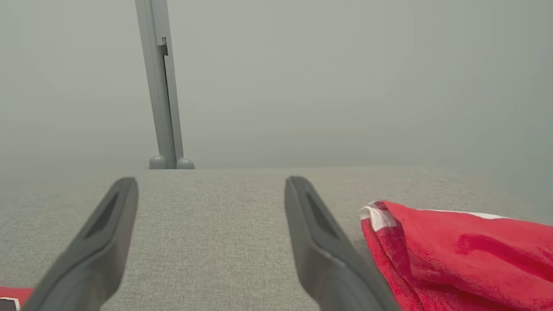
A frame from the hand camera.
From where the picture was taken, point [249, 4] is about 66cm away.
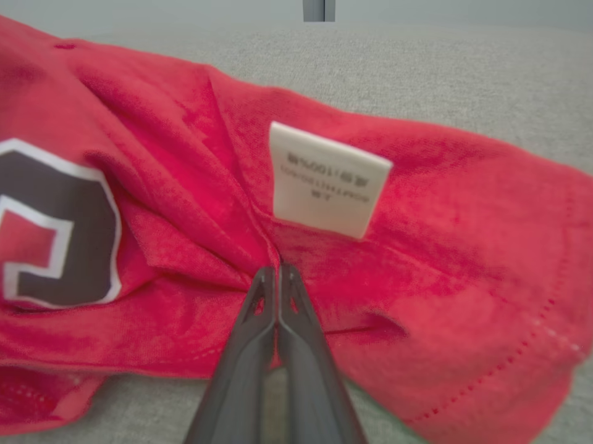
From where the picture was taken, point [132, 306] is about 8cm away.
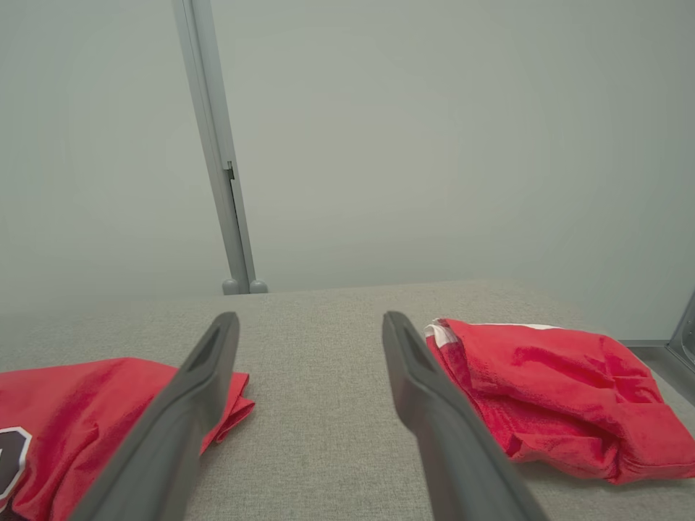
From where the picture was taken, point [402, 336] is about 9cm away.
